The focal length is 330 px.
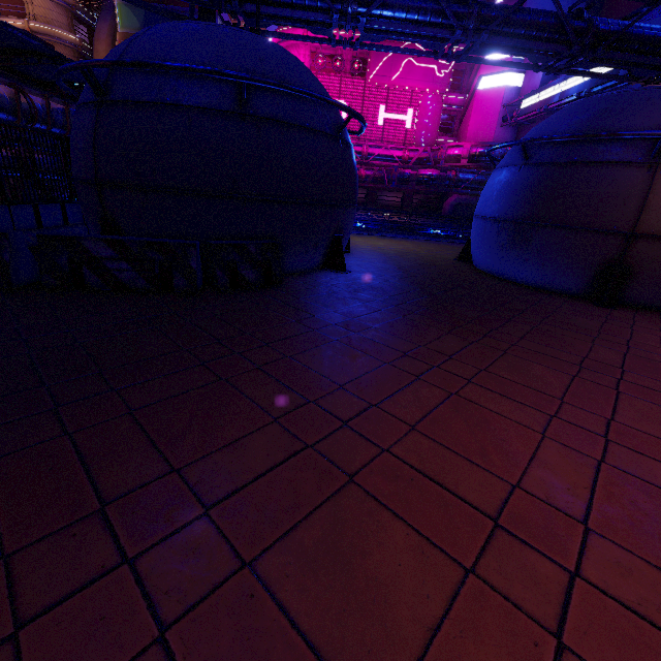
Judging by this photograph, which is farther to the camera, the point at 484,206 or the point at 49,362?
the point at 484,206

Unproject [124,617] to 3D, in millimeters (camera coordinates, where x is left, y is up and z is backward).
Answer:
(956, -1330, -1534)

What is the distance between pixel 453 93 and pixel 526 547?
50395 millimetres

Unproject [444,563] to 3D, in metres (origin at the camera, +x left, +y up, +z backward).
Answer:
(-0.66, -1.34, -1.90)

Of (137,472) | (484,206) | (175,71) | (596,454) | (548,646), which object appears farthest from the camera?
(484,206)

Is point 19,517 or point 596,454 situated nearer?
point 19,517

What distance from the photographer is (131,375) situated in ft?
11.2

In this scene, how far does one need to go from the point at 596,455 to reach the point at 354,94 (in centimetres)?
4636

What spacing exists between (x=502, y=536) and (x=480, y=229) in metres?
10.7

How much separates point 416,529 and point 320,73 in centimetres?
4760

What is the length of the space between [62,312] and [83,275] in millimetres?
1342

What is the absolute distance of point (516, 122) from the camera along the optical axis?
34.8m

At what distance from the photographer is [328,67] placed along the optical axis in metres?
39.6

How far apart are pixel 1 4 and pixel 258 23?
220 feet

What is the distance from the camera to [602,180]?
7.81m

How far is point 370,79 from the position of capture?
38500mm

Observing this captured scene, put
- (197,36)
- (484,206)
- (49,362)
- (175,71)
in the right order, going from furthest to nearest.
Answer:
1. (484,206)
2. (197,36)
3. (175,71)
4. (49,362)

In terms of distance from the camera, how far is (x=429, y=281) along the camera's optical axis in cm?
895

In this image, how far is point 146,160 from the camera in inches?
253

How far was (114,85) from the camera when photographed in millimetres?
6523

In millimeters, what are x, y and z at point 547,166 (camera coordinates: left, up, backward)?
(-5720, 4307, -8695)

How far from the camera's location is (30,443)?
8.02ft

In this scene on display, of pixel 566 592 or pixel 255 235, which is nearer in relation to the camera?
pixel 566 592
